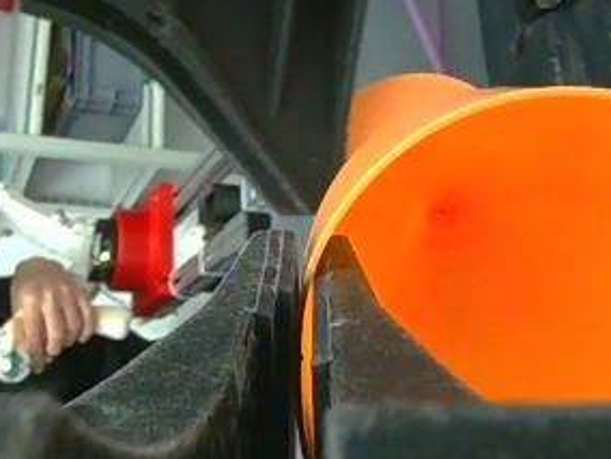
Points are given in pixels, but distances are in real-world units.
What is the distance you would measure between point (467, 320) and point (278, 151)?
9.2 centimetres

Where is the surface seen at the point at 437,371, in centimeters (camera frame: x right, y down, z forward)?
(1.3, 1.4, 8.5)

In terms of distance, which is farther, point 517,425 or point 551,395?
point 551,395

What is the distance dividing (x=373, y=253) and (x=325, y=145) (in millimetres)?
80

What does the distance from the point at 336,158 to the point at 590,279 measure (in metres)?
0.105

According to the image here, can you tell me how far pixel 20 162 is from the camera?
7.275 feet

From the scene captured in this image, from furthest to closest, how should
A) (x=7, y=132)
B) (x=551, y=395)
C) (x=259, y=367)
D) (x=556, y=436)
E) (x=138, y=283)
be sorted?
1. (x=7, y=132)
2. (x=138, y=283)
3. (x=551, y=395)
4. (x=259, y=367)
5. (x=556, y=436)

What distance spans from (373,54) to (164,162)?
1.598 metres

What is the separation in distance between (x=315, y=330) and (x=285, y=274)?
0.023 meters

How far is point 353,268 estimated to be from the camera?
12.2 centimetres

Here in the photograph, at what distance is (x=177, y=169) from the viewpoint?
2255 millimetres

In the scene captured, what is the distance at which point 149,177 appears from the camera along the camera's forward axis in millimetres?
2313

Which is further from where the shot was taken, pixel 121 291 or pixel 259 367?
pixel 121 291

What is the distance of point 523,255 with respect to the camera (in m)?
0.187

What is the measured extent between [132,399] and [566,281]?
0.126m

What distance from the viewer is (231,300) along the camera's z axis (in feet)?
0.356

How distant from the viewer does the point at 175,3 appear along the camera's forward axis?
9.22 inches

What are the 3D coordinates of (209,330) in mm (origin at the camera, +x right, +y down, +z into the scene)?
(-11, 11, 98)

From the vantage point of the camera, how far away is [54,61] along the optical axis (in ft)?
7.377

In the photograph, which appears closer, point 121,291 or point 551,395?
point 551,395

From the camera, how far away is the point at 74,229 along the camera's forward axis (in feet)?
3.749

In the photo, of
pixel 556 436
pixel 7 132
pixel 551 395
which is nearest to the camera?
pixel 556 436

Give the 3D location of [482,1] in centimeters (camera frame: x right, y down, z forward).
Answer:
(11.9, -15.3, 54.9)
